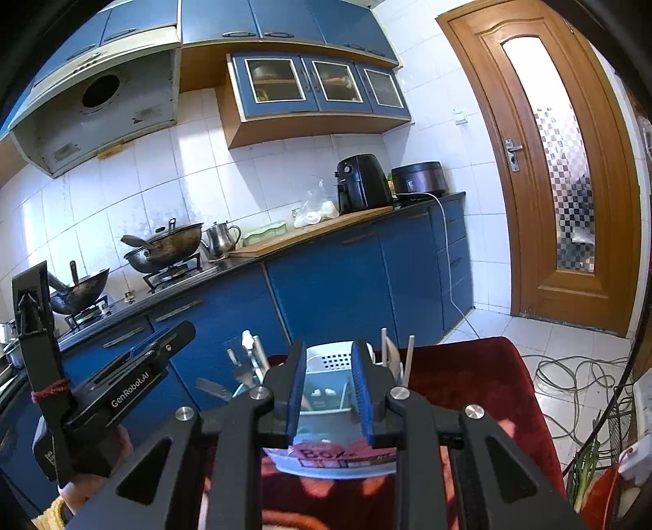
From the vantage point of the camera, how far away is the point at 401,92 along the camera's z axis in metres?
1.241

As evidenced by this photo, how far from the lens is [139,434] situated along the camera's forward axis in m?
0.532

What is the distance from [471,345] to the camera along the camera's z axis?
0.418 m

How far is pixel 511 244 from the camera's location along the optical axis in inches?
44.32

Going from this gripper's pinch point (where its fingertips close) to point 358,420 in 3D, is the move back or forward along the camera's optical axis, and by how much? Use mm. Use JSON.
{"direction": "forward", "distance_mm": 78}

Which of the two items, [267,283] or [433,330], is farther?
[433,330]

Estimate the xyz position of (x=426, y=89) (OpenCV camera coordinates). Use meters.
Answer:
(0.618, -1.199, 1.113)

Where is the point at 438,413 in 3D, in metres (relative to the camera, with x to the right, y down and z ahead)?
(0.039, 0.046, 0.073)

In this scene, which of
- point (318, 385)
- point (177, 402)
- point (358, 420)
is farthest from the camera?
point (177, 402)

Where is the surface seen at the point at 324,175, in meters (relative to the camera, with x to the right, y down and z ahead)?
(-0.016, -0.622, 1.364)

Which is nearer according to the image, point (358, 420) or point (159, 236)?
point (358, 420)

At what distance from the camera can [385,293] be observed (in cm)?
101.0

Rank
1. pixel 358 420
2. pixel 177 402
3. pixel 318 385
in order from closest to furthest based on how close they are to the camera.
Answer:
1. pixel 358 420
2. pixel 318 385
3. pixel 177 402

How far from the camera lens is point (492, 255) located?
127.1cm

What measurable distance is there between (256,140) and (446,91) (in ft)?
3.744

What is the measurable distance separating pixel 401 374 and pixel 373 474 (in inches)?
5.80

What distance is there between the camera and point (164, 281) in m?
0.765

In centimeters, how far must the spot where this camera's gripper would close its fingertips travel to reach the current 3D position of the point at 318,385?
17.4

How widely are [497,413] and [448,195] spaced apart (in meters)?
1.248

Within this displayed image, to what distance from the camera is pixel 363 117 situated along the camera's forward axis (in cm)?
114.7

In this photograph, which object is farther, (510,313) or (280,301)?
(510,313)

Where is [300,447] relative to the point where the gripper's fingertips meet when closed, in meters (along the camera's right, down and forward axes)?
(-0.030, 0.146, 0.105)

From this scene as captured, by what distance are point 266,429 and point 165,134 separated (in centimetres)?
135.8

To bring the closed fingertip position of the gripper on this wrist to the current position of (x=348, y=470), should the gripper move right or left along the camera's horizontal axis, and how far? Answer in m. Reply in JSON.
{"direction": "right", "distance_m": 0.026}

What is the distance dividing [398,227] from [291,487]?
987 mm

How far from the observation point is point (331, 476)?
25.0 centimetres

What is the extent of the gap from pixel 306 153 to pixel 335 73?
0.511 meters
